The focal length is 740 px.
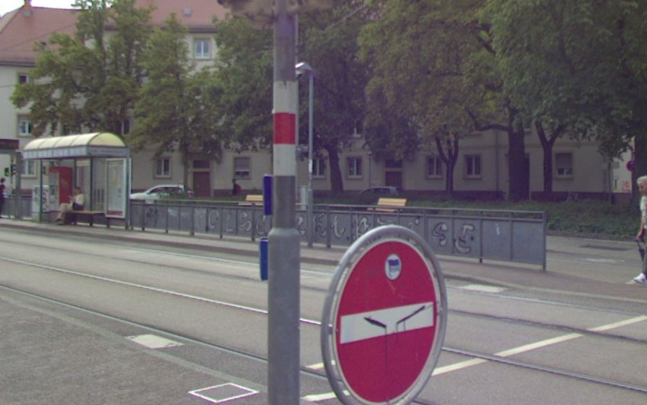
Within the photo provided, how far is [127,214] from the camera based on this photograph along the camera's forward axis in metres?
23.7

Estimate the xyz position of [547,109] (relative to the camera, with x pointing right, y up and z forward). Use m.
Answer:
(5.96, 2.41, 19.36)

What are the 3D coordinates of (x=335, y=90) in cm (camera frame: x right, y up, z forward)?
(64, 540, 3661)

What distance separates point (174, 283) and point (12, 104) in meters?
50.3

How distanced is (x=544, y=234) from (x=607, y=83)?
8900 mm

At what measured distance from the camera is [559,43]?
20.2 meters

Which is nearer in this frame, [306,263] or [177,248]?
[306,263]

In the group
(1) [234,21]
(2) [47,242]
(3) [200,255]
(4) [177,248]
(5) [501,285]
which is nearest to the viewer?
(5) [501,285]

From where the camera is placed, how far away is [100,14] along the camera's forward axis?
5188 centimetres

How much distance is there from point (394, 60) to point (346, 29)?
3259mm

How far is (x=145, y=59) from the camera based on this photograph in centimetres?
5137

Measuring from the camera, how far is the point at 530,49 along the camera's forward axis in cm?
2014

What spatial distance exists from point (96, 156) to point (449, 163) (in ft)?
90.5

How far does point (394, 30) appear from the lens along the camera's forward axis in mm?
27468

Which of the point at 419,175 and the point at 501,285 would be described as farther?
the point at 419,175

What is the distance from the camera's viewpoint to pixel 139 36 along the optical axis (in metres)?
52.2

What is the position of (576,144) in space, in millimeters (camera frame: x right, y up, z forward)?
(15906, 3542, 45658)

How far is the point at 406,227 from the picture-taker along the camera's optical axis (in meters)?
14.7

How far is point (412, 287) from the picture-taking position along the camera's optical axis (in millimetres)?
10195

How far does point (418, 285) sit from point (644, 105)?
1255cm

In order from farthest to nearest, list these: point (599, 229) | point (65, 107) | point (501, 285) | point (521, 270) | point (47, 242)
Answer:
point (65, 107) → point (599, 229) → point (47, 242) → point (521, 270) → point (501, 285)

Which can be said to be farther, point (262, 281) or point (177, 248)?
point (177, 248)

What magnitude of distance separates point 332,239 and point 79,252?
5.35 meters
